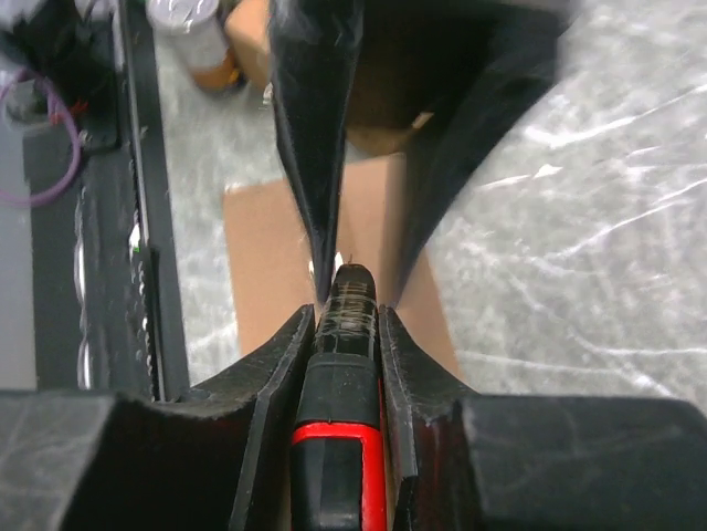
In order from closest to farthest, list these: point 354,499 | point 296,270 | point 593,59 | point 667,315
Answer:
point 354,499
point 296,270
point 667,315
point 593,59

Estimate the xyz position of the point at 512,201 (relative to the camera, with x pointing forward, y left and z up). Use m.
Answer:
(0.470, -0.163, 0.066)

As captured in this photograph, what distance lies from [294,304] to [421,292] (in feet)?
0.330

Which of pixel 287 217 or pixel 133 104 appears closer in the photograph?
pixel 287 217

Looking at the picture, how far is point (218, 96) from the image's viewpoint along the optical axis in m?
0.523

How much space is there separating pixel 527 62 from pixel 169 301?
437mm

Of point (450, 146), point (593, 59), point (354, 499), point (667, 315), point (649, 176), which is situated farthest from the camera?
point (593, 59)

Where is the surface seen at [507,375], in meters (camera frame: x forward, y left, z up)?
(0.421, -0.142, -0.109)

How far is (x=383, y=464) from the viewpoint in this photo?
94 mm

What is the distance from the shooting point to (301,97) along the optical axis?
117 millimetres

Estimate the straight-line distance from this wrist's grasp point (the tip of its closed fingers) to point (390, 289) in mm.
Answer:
42

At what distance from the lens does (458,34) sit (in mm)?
116

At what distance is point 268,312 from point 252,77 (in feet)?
1.010

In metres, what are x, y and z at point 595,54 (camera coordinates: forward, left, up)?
(0.517, -0.282, 0.250)

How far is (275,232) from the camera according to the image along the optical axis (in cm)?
35.8

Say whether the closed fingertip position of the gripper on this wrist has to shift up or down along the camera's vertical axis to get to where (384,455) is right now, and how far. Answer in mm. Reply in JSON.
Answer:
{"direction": "down", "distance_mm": 25}

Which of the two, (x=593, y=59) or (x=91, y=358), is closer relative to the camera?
(x=91, y=358)

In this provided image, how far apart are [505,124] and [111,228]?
477 mm

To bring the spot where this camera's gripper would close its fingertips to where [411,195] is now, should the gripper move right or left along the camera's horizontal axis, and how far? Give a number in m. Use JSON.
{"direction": "right", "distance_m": 0.023}

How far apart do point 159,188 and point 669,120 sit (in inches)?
23.17

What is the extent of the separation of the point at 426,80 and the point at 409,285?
219 mm

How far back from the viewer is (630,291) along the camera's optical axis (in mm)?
439

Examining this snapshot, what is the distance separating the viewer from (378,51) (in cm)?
12.5

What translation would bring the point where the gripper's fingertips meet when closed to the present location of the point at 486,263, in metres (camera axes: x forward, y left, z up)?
(0.304, -0.135, 0.018)

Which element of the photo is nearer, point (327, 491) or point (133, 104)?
point (327, 491)

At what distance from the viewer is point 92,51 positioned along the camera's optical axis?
50.7 cm

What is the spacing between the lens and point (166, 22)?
421mm
